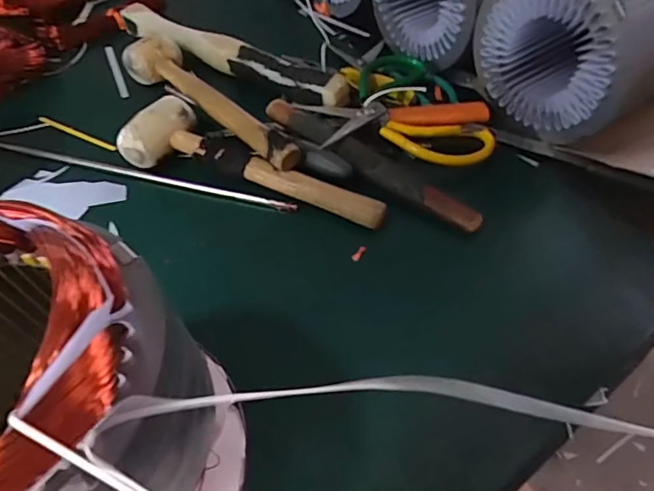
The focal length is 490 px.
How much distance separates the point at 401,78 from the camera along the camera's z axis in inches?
21.11

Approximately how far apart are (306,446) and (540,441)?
0.146 metres

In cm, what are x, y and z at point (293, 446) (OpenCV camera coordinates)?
(-2.2, 13.0, 31.4)

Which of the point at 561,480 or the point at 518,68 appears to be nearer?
the point at 518,68

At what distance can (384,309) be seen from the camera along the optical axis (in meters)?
0.422

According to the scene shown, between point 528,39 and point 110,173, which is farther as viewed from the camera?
point 110,173

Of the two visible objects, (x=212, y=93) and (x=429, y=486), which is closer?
(x=429, y=486)

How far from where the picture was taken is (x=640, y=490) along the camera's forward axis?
1.001m

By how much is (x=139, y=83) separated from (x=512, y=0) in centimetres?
40.3

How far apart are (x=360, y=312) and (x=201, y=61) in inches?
13.79

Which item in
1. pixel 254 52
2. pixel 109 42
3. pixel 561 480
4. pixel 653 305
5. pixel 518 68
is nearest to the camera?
pixel 653 305

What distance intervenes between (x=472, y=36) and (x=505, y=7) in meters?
0.049

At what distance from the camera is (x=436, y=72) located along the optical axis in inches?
21.63

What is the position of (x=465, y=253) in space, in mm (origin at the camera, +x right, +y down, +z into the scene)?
(121, 7, 424)

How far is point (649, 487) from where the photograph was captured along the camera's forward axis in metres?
1.002

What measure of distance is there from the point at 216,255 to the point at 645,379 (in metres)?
1.195

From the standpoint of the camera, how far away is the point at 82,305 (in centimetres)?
18.5

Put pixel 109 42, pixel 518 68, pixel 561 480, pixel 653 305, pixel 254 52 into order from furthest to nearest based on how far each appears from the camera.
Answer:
pixel 561 480
pixel 109 42
pixel 254 52
pixel 518 68
pixel 653 305

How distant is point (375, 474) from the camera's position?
0.299 meters

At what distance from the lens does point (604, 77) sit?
387 mm

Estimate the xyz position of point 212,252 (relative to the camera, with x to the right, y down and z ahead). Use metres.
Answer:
(-0.100, 0.006, 0.422)

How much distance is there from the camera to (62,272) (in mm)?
187

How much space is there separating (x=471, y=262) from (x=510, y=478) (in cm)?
18.1
